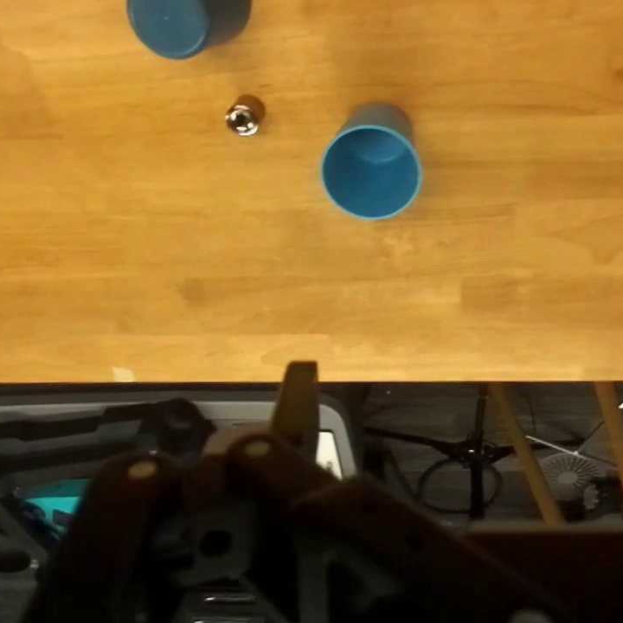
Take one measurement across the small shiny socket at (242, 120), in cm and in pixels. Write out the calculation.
Actual size ~ 3.4 cm
Opposite edges: (236, 134), (254, 97)
Size in the image = sqrt((254 - 236)**2 + (134 - 97)**2) = 41 px
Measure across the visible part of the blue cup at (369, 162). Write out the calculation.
Actual size ~ 8.1 cm
Opposite edges: (321, 175), (415, 151)
Size in the image = sqrt((415 - 321)**2 + (175 - 151)**2) = 97 px
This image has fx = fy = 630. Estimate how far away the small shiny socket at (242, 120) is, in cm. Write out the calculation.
Depth = focal length * actual size / size in the image = 630 * 3.4 / 41 = 52.2 cm
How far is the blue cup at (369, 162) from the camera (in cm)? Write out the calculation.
Depth = focal length * actual size / size in the image = 630 * 8.1 / 97 = 52.6 cm
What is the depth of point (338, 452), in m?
1.211
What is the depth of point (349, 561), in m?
0.086
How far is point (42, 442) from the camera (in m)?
1.200
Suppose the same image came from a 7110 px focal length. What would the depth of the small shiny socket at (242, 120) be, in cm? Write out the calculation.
Depth = focal length * actual size / size in the image = 7110 * 3.4 / 41 = 589.6 cm
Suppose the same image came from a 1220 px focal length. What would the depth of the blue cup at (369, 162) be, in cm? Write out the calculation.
Depth = focal length * actual size / size in the image = 1220 * 8.1 / 97 = 101.9 cm
